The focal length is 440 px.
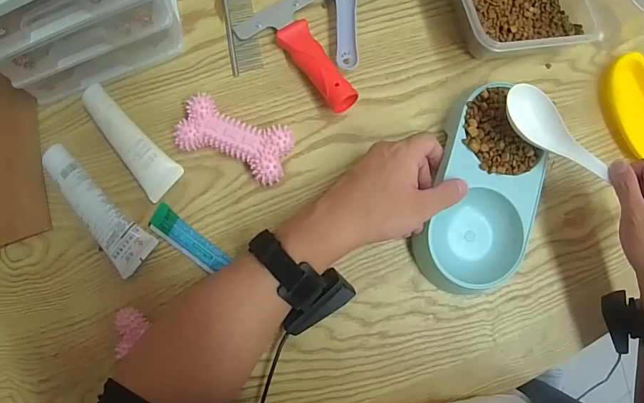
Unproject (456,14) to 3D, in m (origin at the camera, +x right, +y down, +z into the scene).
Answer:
(0.149, -0.215, 0.456)

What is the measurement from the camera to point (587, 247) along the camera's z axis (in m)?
0.43

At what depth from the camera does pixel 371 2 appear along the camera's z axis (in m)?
0.46

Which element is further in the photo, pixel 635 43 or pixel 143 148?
pixel 635 43

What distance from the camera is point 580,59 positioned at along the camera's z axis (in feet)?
1.50

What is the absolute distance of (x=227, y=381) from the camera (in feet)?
1.10

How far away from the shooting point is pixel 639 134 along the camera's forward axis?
0.44 metres

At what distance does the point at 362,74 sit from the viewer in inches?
17.62

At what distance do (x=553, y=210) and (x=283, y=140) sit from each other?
298 mm

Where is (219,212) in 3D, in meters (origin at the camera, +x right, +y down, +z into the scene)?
(-0.101, 0.012, 0.426)

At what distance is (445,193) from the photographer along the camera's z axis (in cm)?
37.7

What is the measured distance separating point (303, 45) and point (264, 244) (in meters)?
0.21

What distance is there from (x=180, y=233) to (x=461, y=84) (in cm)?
33.3

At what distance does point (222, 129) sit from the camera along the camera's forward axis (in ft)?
1.34

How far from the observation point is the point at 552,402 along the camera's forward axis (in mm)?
441

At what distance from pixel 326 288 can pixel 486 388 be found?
0.685 feet

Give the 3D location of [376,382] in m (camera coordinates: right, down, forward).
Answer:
(0.047, 0.182, 0.414)

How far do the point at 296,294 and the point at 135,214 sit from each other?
0.19m

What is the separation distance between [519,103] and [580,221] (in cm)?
17.7
